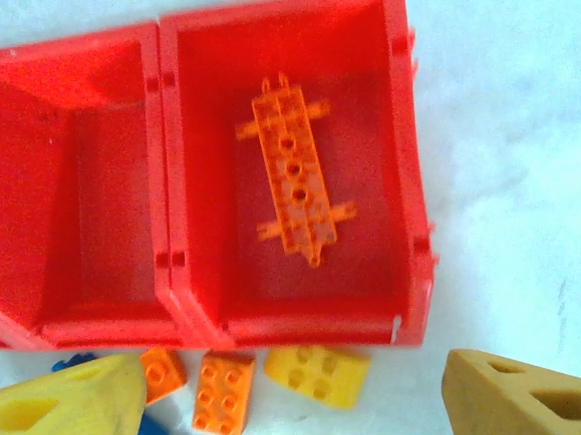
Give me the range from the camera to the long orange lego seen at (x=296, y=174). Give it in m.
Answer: 0.235 metres
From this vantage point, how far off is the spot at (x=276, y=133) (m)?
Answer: 0.240 metres
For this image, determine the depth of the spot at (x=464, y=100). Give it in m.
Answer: 0.246 metres
